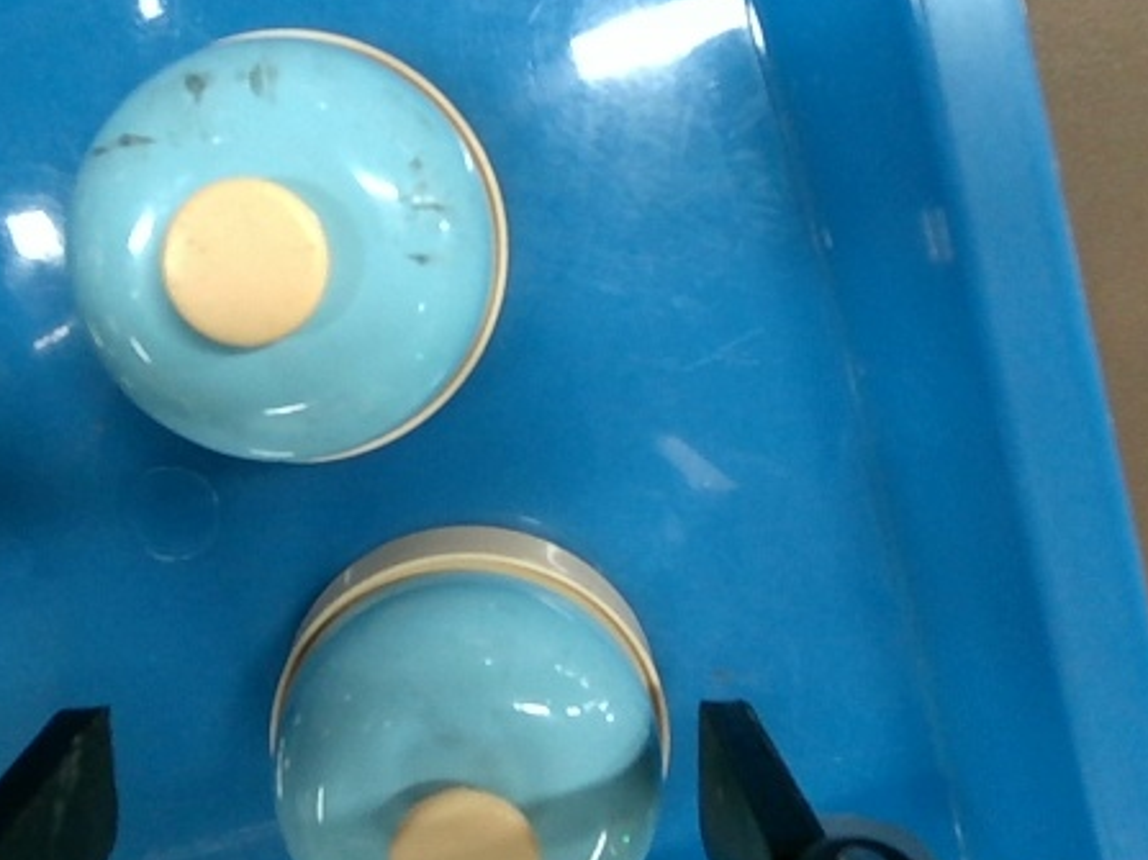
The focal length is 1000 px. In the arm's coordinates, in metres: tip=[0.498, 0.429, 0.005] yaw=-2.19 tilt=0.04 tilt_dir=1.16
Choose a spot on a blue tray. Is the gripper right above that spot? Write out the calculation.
Blue tray: pixel (787, 381)
Where the gripper would land: (405, 722)
Error right in the picture ≈ 0.064 m
Error up in the picture ≈ 0.054 m
Picture right, in the arm's axes = (cos(yaw), sin(yaw)) = (cos(-2.19), sin(-2.19)) = (-0.580, -0.814)
Picture up, in the arm's axes = (-sin(yaw), cos(yaw)) = (0.814, -0.580)
Move = error right × picture right + error up × picture up = 0.064 × (-0.580, -0.814) + 0.054 × (0.814, -0.580) = (0.007, -0.083) m
Goal = tip + move = (0.498, 0.429) + (0.007, -0.083) = (0.505, 0.346) m
Distance to move = √(0.007² + (-0.083)²) = 0.083 m
Lined up (within 0.02 m)? 0.083 ≥ 0.02, so no
